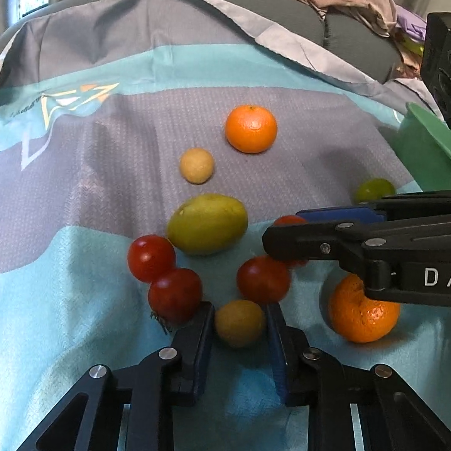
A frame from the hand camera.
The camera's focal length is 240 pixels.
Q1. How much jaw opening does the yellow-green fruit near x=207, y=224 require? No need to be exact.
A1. 32 mm

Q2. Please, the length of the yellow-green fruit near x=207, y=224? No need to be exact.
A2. 46 mm

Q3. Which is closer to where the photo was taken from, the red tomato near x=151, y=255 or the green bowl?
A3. the red tomato

